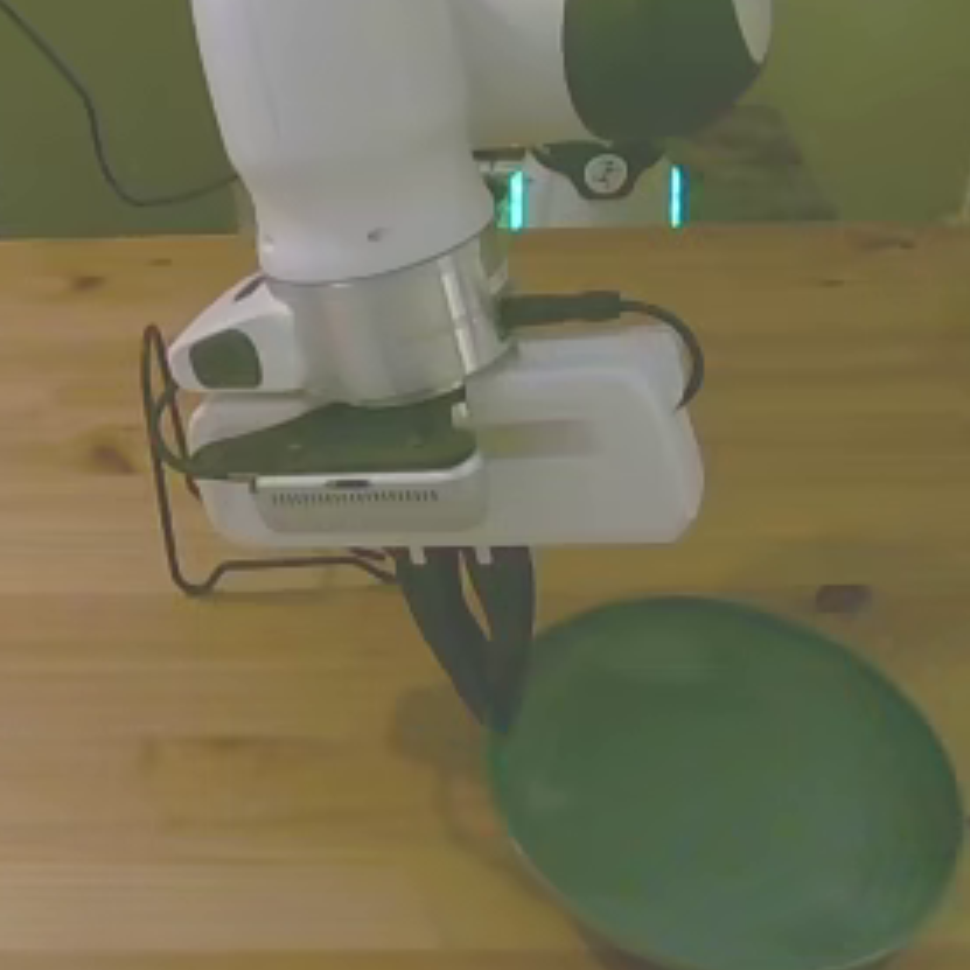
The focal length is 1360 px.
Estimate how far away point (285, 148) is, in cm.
43.9
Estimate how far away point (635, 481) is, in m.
0.478
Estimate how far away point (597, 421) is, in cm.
47.3
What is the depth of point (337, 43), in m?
0.424
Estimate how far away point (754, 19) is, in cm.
46.8
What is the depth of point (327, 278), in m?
0.462
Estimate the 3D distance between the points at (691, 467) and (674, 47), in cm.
14.8
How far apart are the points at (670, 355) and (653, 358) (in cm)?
0.6
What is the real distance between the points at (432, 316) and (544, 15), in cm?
11.2
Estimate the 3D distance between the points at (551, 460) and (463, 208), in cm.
9.7
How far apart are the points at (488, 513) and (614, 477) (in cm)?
5.3
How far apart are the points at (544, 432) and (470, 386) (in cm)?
3.1
